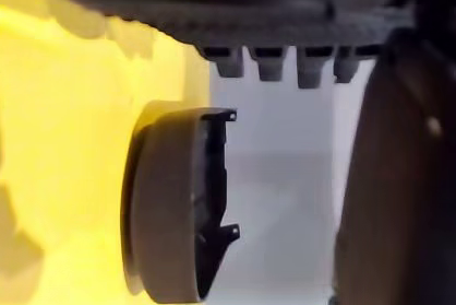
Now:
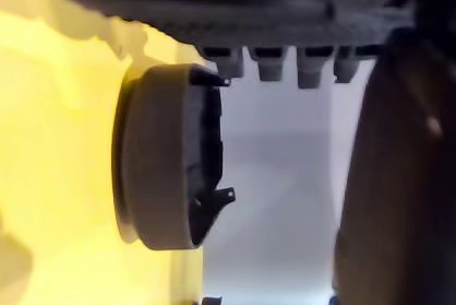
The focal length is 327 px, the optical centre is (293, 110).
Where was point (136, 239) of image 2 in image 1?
[142, 291]
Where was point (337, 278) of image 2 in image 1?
on the gripper
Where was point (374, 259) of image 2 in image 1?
on the gripper
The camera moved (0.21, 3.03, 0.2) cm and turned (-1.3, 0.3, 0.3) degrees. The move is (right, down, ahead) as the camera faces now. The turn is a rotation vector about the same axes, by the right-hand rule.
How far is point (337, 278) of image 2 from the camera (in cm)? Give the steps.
Match in image 1: it moves with the camera, so can't triangulate
Estimated depth ≈ 8.1 cm
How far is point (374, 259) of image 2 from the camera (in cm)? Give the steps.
Match in image 1: it moves with the camera, so can't triangulate
Estimated depth ≈ 6.3 cm
